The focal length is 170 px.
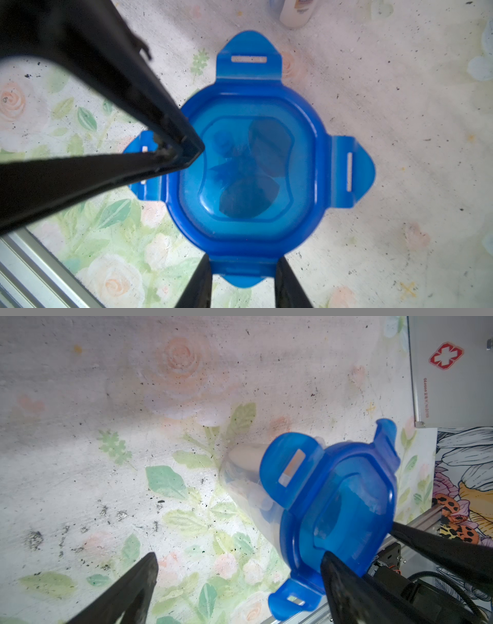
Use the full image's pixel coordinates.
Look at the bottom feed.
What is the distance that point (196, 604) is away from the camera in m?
0.234

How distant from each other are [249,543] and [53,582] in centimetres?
21.3

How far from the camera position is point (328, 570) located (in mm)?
90

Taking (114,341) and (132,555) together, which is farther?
(132,555)

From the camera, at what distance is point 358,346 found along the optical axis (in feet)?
0.926

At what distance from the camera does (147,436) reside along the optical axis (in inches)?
7.22

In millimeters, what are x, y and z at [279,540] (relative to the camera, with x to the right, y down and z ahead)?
(21, 38, 94)

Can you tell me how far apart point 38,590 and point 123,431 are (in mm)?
164

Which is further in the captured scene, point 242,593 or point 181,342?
point 242,593

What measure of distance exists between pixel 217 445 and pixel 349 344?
263mm

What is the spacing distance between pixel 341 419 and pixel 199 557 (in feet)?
0.983

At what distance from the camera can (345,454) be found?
0.090 metres

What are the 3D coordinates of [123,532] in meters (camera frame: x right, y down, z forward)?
(-0.128, 0.069, 0.187)

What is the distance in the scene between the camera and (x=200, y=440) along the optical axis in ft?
0.673

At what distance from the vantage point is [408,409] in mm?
362

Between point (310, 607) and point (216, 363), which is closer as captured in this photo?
point (310, 607)

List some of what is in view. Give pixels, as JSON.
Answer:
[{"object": "clear cup", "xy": [240, 475]}]

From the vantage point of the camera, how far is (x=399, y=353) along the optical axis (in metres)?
0.324
